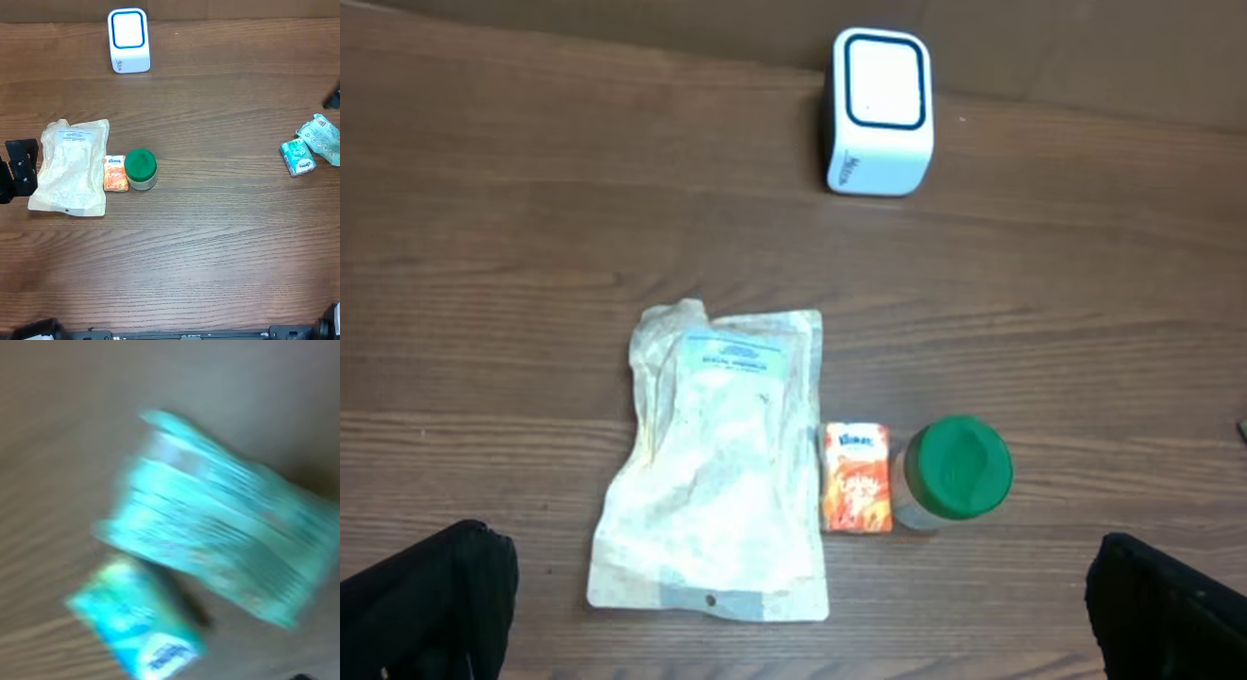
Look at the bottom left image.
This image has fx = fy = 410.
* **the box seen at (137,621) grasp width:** 7 cm.
